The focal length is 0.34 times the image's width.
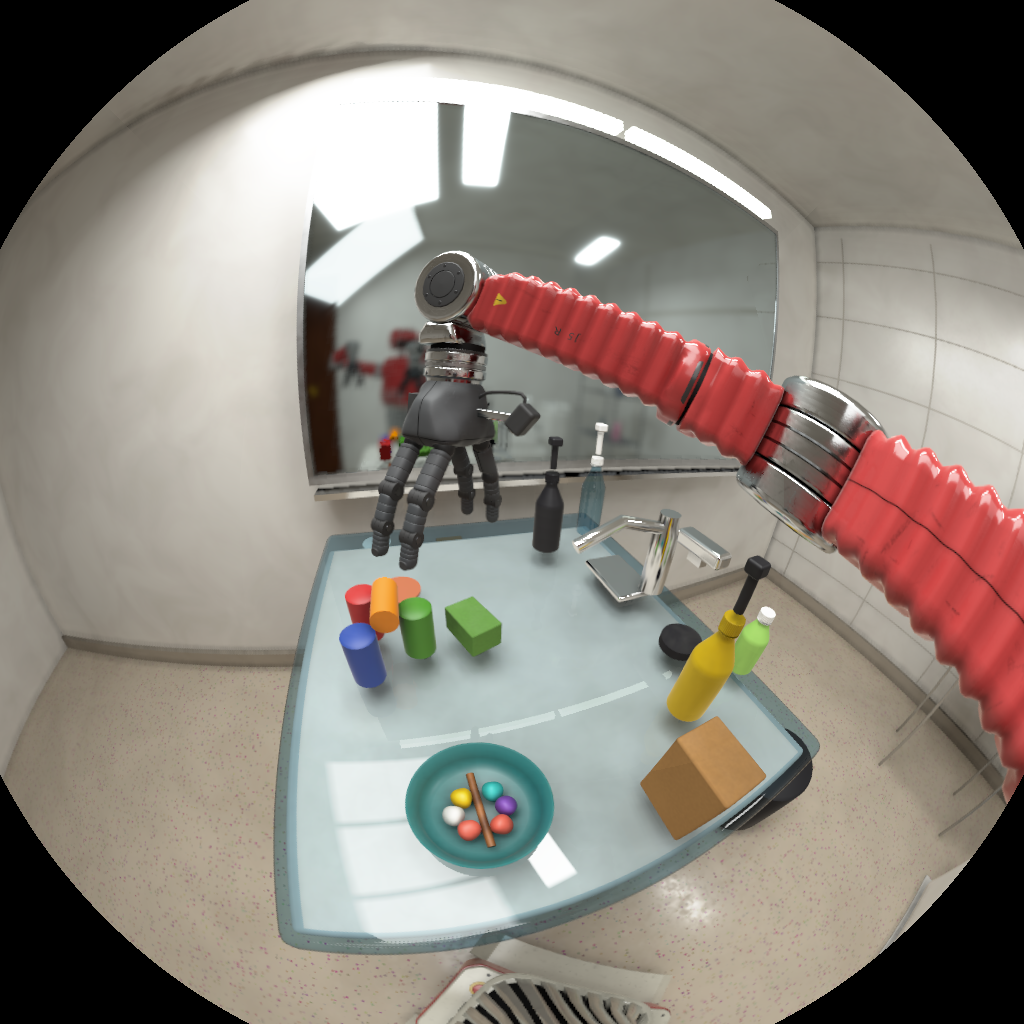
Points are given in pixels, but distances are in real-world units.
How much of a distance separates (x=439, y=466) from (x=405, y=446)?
45mm

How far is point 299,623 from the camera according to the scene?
1272 millimetres

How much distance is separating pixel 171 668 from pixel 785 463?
91.08 inches

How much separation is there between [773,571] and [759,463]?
269.4 cm

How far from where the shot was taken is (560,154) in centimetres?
70.1

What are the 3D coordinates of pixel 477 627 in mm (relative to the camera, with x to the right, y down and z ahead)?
(-56, 187, 539)

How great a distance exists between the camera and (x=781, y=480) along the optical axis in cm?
16.6

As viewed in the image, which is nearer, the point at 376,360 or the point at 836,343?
the point at 376,360

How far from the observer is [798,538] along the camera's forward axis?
1896 mm

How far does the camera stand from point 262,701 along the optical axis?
3.593 feet

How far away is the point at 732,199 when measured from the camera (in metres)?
0.874

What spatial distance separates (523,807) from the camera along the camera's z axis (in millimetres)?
299

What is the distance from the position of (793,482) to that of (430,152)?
1.221m

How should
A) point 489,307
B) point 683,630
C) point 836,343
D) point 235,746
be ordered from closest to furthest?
point 489,307
point 683,630
point 235,746
point 836,343

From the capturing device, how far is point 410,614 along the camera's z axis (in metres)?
0.494

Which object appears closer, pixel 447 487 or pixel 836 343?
pixel 447 487

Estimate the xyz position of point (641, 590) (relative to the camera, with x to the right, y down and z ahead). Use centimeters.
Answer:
(27.9, 16.9, 69.8)

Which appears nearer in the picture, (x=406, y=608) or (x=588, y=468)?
(x=406, y=608)

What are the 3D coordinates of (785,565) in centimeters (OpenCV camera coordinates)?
(204.7, 40.0, 201.2)

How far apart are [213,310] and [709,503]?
2401mm

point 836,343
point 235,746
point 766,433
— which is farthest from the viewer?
point 836,343

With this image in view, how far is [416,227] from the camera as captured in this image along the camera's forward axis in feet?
2.391

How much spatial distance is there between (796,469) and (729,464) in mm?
1595
